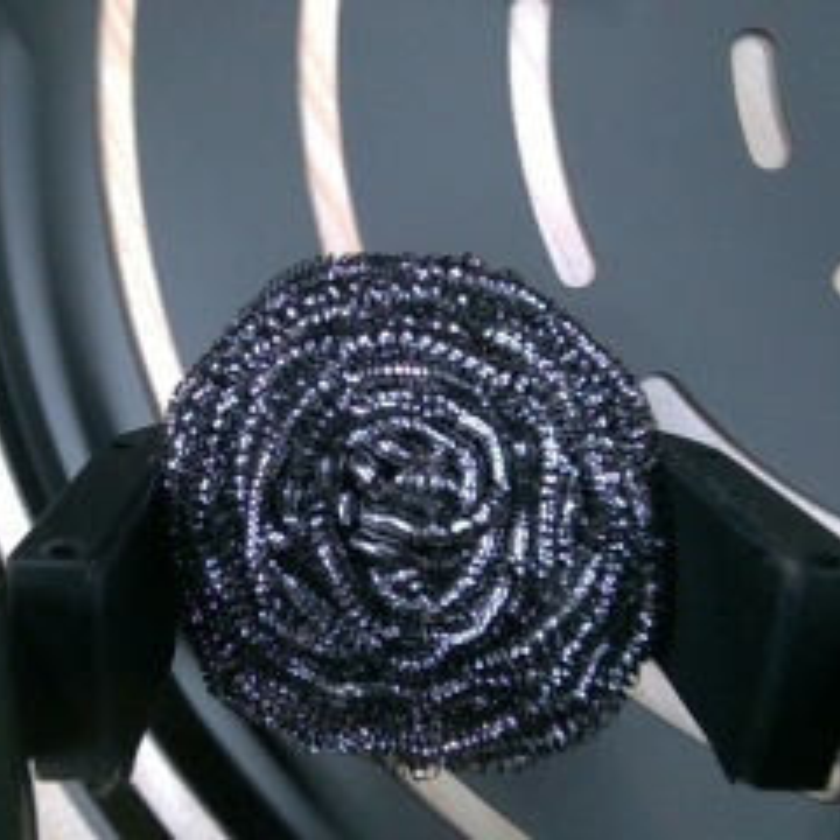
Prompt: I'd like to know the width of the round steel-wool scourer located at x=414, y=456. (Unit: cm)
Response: Approx. 5.3 cm.

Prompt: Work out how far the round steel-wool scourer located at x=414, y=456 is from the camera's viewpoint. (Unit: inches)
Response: Approx. 3.2 in.

